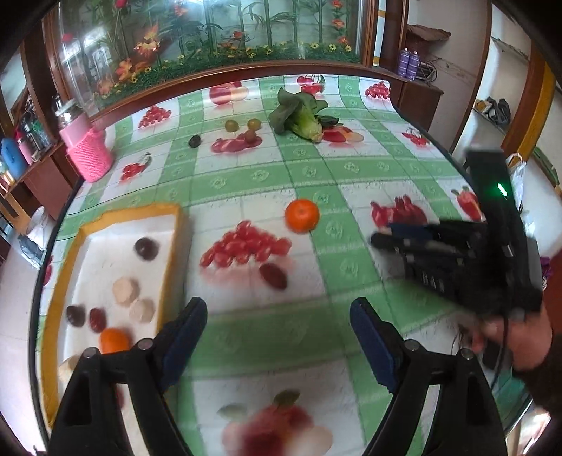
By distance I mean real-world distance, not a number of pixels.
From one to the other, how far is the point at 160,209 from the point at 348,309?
213 mm

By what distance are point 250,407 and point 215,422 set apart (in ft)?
0.116

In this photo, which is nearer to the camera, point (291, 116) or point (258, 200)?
point (258, 200)

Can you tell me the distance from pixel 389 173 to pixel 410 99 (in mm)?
1251

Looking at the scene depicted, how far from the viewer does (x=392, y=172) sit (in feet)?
0.954

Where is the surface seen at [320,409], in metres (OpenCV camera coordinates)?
(0.035, 0.137, 0.135)

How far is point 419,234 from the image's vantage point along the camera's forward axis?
0.184 metres

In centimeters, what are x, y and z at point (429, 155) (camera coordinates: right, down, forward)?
(30.6, -17.4, 32.9)

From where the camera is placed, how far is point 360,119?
39.3 cm

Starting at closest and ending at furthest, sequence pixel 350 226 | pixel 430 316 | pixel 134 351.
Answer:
1. pixel 134 351
2. pixel 430 316
3. pixel 350 226

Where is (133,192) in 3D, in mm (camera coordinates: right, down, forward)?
(-230, -78, 282)

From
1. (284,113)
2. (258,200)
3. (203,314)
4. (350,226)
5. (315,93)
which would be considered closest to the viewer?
(203,314)

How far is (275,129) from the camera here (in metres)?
0.345

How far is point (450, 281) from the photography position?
0.106 m

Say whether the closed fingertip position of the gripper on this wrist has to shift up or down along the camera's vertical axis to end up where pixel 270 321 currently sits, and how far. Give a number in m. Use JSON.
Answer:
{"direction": "down", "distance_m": 0.035}

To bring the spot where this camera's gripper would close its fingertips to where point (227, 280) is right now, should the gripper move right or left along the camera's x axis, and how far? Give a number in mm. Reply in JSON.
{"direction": "left", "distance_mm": 48}

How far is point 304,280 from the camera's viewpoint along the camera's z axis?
202 millimetres

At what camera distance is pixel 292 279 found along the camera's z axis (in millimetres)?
203

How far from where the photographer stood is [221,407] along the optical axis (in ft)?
0.448

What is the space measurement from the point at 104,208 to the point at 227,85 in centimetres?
36.8

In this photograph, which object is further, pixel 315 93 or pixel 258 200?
pixel 315 93

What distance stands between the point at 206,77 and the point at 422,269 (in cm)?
117.8

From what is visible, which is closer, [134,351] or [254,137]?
[134,351]

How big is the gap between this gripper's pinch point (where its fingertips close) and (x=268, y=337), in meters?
0.064

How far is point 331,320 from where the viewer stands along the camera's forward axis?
18.0cm

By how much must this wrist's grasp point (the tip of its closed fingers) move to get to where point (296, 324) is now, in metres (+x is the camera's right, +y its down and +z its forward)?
(0.017, 0.037, 0.049)

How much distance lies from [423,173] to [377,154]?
0.291ft
